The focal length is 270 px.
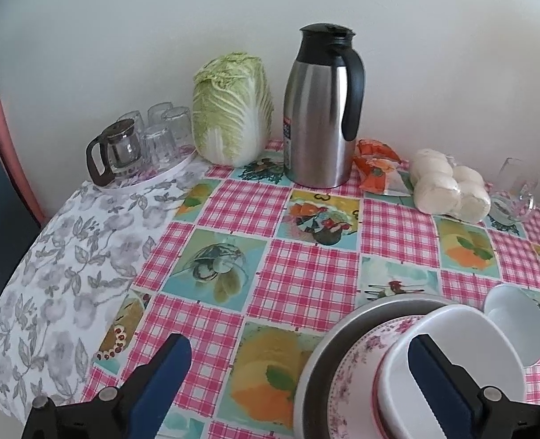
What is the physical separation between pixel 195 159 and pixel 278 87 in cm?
23.4

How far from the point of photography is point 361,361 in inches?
8.42

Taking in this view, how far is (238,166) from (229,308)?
29.2 centimetres

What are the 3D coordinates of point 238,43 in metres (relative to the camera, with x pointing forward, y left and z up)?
(0.499, 0.077, 0.385)

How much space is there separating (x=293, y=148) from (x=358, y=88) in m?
0.160

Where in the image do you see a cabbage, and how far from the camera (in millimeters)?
(230, 111), 419 millimeters

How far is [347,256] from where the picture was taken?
0.354 m

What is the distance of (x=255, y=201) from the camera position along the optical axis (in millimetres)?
442

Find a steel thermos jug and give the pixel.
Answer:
(321,111)

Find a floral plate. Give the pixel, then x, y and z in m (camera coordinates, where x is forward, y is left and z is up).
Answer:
(350, 404), at (0.189, -0.068, -0.160)

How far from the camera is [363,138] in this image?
1.884 feet

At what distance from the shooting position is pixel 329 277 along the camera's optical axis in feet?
1.089

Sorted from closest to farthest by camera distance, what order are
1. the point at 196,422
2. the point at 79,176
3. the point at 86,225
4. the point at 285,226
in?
the point at 196,422, the point at 285,226, the point at 86,225, the point at 79,176

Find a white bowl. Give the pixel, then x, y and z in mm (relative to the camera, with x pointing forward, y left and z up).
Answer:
(459, 346), at (149, -140, -90)

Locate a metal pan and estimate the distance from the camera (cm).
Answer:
[315,382], 19.1 cm

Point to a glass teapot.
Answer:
(115, 151)

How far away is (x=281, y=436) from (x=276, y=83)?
0.607 meters

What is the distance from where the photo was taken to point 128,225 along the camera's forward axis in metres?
0.426

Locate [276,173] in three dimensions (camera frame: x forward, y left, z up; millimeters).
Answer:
(509, -11, 87)

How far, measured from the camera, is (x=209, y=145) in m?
0.469

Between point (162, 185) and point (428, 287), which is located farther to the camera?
point (162, 185)

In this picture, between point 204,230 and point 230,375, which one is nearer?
point 230,375

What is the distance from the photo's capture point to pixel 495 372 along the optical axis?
4.84 inches
